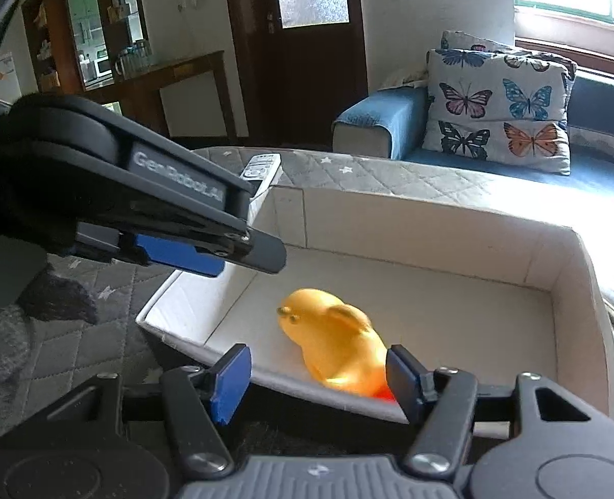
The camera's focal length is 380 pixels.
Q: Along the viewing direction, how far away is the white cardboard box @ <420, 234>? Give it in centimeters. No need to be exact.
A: 32 cm
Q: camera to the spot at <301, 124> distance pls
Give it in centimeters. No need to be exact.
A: 242 cm
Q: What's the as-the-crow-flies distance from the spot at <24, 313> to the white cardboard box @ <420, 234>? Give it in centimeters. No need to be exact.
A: 29 cm
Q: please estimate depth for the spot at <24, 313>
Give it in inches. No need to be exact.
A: 4 in
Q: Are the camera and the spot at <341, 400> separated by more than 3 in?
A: yes
